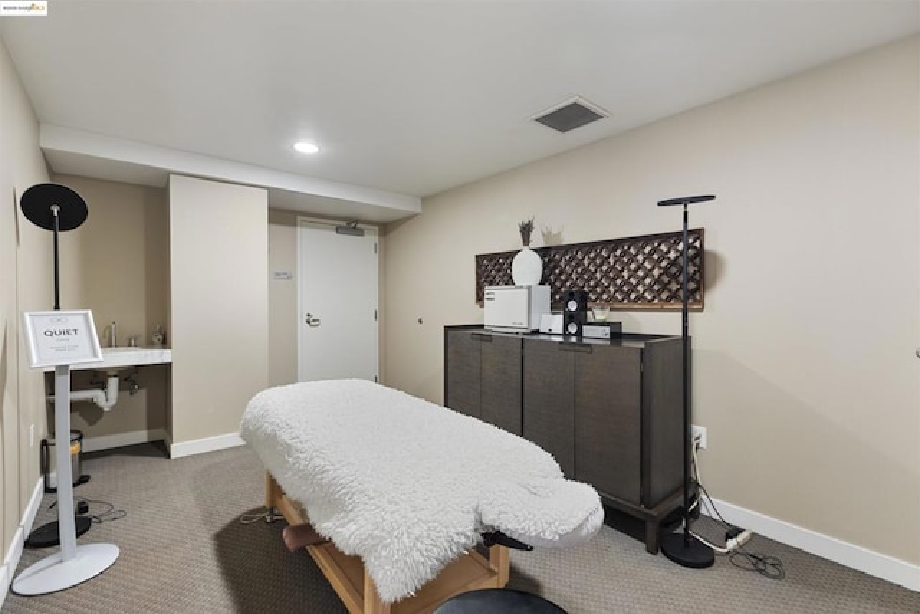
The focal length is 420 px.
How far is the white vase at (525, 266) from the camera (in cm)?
312.9
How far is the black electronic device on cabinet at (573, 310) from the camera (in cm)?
267.8
